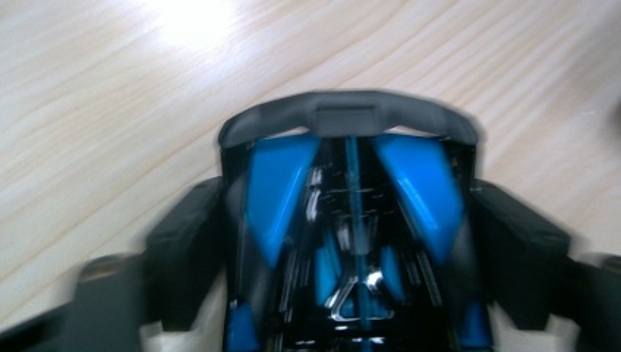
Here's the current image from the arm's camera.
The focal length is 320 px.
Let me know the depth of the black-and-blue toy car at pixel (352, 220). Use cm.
7.1 cm

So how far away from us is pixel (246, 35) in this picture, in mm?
144 mm

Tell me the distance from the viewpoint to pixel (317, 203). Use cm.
7.3 cm

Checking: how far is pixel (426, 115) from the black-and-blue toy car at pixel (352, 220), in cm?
3.1 cm

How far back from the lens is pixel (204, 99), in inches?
5.1 in

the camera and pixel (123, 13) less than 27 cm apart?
yes

